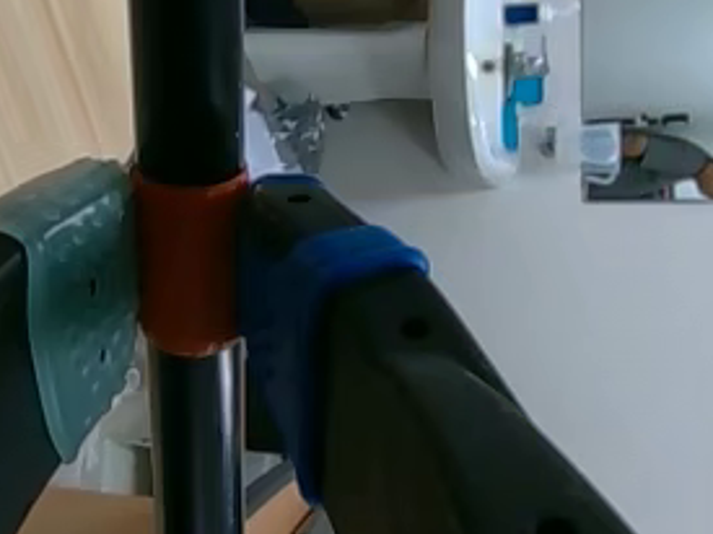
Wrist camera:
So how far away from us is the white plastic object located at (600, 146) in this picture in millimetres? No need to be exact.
2296 mm
